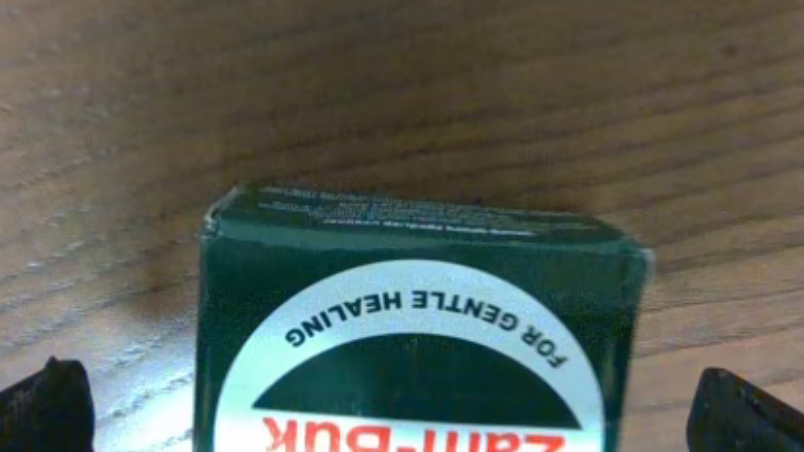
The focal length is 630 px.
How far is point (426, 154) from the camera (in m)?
0.11
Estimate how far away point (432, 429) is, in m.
0.09
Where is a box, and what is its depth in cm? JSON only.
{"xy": [418, 324], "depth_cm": 8.6}
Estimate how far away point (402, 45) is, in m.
0.11
